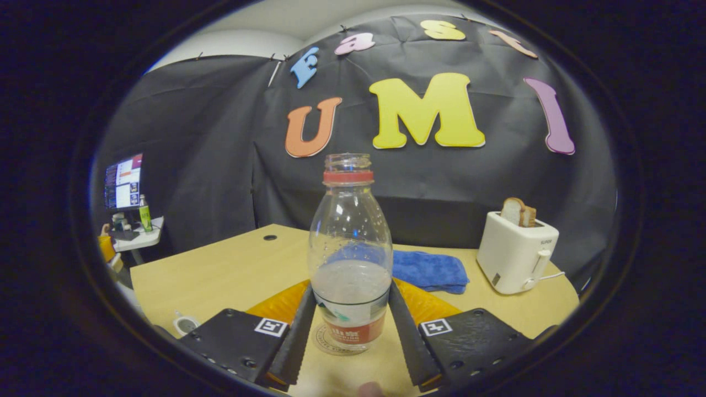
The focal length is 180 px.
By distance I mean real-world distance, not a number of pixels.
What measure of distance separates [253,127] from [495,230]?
4.462 ft

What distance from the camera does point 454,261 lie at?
1.282 feet

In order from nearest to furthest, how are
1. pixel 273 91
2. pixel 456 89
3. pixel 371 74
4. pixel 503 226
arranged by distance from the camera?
1. pixel 503 226
2. pixel 456 89
3. pixel 371 74
4. pixel 273 91

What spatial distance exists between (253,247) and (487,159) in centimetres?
82.6

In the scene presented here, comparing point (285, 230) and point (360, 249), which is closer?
point (360, 249)

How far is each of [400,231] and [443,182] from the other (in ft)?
0.764

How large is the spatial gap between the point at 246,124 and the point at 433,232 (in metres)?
1.255

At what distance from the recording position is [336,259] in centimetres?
9.8

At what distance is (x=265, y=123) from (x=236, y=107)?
0.929ft

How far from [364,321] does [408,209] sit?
46.9 cm

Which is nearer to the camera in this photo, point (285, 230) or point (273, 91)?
point (285, 230)

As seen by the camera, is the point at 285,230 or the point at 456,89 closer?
the point at 456,89

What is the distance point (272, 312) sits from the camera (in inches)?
2.97

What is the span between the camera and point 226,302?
0.240m

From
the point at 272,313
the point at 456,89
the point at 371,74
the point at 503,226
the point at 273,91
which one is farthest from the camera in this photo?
the point at 273,91

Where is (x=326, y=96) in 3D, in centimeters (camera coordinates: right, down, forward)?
(-13.4, -57.5, 69.9)

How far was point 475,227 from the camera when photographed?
45.4 centimetres

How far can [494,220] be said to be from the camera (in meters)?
0.331

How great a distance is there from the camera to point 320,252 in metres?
0.102

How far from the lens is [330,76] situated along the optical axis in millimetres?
682

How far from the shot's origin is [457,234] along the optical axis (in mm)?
488

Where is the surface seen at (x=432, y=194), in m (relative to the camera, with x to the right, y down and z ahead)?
(0.233, -0.028, 0.493)

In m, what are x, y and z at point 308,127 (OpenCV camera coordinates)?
(-0.220, -0.407, 0.751)
